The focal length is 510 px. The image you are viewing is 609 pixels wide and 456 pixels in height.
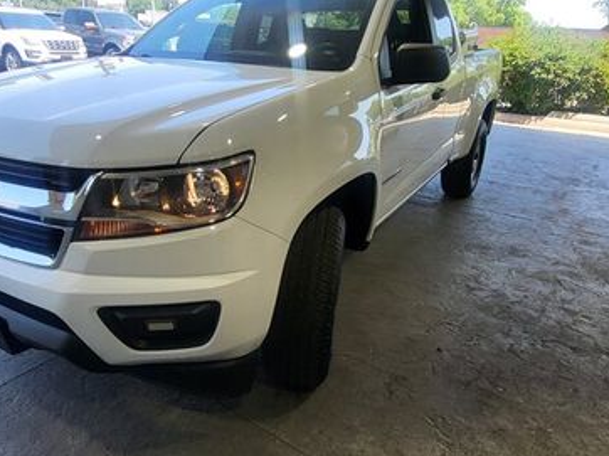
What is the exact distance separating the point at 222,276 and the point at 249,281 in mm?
94

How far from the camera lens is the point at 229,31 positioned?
2793 mm

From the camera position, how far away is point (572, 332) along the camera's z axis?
9.54ft

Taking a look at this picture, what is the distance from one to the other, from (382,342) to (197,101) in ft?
5.21

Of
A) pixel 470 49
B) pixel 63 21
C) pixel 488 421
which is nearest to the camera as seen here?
pixel 488 421

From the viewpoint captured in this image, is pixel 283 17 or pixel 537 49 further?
pixel 537 49

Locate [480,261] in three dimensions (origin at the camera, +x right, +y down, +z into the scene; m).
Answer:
(1.22, 0.23, 3.71)

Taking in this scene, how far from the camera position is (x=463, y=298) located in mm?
3169

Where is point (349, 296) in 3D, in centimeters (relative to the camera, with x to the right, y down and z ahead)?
(26, 41, 309)

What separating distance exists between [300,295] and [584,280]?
8.21ft

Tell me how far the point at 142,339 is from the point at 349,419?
1011 mm

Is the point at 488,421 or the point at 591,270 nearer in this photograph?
the point at 488,421

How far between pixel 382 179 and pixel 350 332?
2.68ft

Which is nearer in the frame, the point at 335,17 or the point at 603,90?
the point at 335,17

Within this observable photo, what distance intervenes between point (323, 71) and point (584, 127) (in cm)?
983

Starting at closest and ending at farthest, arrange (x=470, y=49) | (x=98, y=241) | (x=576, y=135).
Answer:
1. (x=98, y=241)
2. (x=470, y=49)
3. (x=576, y=135)

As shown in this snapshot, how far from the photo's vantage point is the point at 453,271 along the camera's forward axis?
3.52 m

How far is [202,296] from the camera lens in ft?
4.78

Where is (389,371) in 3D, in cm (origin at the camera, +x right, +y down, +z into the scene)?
(39, 66, 243)

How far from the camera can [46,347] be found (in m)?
1.50

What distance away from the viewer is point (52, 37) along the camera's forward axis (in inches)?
435

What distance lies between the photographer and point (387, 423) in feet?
6.93

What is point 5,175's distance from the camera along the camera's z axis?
4.85 ft
